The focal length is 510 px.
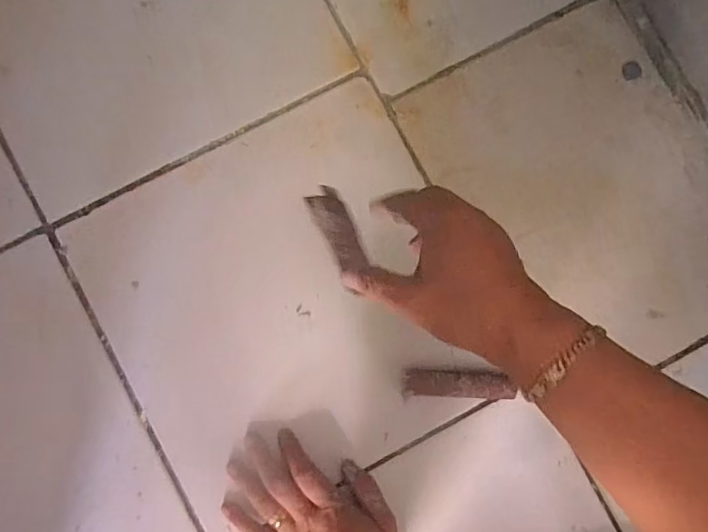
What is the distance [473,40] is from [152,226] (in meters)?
0.340

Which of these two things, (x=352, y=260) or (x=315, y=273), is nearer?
(x=352, y=260)

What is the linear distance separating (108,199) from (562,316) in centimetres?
39.7

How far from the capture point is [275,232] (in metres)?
0.467

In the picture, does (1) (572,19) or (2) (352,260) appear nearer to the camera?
(2) (352,260)

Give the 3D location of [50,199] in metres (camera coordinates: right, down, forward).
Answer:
(-0.274, -0.060, 0.460)

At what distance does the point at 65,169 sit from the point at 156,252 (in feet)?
0.363

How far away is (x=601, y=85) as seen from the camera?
1.561ft

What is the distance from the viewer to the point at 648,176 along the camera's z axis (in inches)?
18.74

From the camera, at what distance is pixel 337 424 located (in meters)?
0.458

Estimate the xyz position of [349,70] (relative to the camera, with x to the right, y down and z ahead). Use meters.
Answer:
(-0.004, -0.181, 0.474)

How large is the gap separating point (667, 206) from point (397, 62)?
0.934 ft

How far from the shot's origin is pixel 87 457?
450mm

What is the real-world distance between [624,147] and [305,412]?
38.4cm

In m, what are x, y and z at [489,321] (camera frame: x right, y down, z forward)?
(0.073, 0.030, 0.277)

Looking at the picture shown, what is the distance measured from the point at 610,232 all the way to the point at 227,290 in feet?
1.178

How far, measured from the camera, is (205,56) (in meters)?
0.473

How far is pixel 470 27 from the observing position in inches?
18.63

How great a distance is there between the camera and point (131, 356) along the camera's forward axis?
453mm

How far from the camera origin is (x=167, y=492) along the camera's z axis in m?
0.447

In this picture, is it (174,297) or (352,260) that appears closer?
(352,260)
